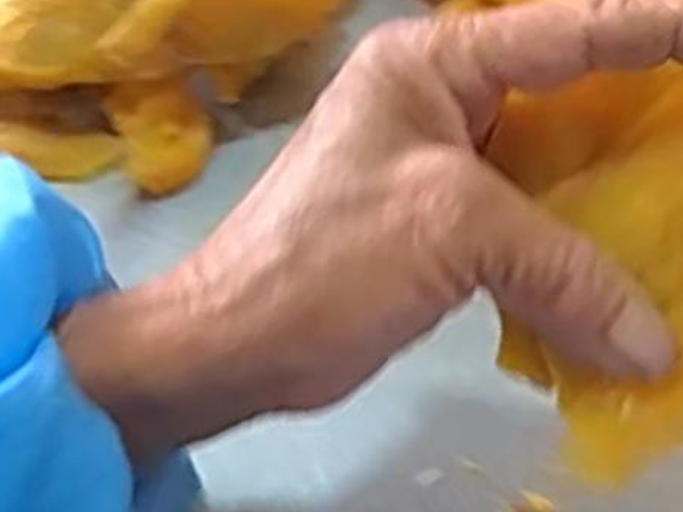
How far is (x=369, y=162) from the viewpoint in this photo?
0.260m

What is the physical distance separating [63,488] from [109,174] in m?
0.190

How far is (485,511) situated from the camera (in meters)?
0.352

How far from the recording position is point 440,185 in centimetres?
25.4

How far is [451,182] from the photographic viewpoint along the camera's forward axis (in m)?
0.254

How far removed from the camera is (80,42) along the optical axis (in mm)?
407

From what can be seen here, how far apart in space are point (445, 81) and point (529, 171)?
0.036 meters

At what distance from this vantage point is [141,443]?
0.906 ft

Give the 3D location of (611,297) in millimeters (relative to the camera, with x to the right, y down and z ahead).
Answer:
(57, 9, 266)

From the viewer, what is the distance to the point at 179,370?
0.843 feet

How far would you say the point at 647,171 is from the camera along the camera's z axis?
0.280 metres

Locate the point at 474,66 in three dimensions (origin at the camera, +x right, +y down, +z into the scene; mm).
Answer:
(28, -42, 267)

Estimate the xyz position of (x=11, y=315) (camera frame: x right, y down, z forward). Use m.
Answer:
(-0.070, 0.013, 0.247)

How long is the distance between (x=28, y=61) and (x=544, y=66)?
208mm

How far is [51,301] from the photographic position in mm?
263

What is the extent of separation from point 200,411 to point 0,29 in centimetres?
20.1
